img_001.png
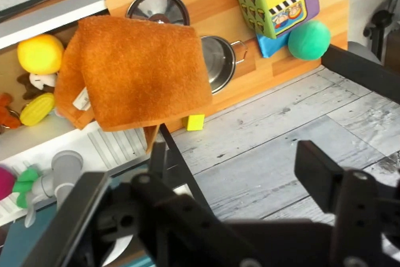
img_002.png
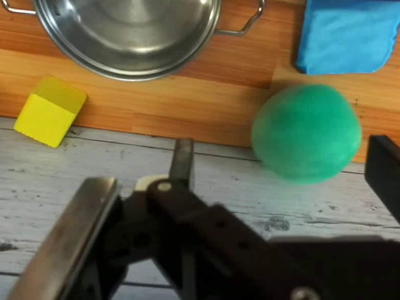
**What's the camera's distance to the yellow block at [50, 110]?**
0.232 meters.

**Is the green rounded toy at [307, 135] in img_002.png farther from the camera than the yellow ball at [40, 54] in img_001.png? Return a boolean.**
False

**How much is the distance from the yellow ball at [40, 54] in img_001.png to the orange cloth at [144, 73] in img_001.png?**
0.162 meters.

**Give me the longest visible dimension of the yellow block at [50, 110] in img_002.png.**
0.042 meters.

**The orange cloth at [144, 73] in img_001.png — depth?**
0.402 meters.

